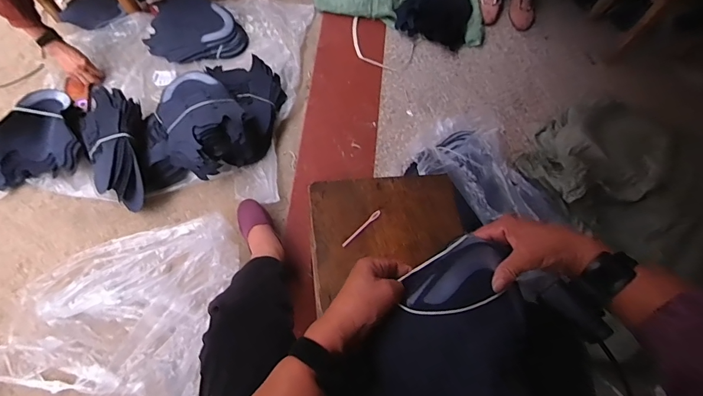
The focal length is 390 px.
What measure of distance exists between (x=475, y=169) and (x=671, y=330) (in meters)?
0.690

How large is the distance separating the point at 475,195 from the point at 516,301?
56.9 centimetres

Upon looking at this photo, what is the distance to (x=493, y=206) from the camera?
978 mm

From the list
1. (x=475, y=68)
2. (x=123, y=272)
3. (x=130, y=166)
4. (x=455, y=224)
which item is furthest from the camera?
(x=475, y=68)

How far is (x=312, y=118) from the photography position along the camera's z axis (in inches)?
44.65

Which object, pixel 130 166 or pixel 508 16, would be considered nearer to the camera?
pixel 130 166

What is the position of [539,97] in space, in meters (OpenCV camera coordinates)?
(0.589, -0.316, 1.233)

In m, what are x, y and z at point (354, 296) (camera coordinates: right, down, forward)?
(0.003, 0.099, 0.394)

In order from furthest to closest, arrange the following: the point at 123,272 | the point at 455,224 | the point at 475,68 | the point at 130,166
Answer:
the point at 475,68, the point at 130,166, the point at 123,272, the point at 455,224

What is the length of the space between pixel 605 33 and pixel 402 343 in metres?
1.378

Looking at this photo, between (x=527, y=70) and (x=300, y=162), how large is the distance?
2.620 feet

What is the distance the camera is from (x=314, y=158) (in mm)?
1072

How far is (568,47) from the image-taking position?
1.320 m

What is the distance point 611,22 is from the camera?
4.261ft

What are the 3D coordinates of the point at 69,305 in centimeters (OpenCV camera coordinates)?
(-61.3, 23.3, 85.3)

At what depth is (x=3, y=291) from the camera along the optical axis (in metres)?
0.944

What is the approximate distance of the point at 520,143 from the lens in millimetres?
1155

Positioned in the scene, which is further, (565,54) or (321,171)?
(565,54)

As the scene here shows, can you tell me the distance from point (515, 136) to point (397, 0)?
1.948 feet

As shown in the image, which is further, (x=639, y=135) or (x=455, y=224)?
(x=639, y=135)

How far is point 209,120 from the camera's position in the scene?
93.6 cm

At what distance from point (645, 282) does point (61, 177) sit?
4.177 ft

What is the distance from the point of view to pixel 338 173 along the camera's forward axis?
1.066m
